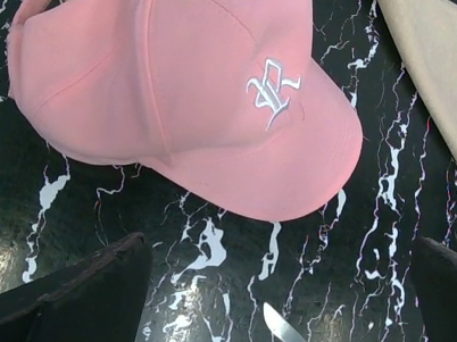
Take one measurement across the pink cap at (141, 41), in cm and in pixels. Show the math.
Physical size ~ 26.3 cm
Opposite edges: (23, 2), (355, 113)
Size in pixels = sqrt((355 - 23)**2 + (113 - 2)**2) = 350 px
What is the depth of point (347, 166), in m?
0.378
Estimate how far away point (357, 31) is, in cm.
44.4
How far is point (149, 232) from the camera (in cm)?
34.2
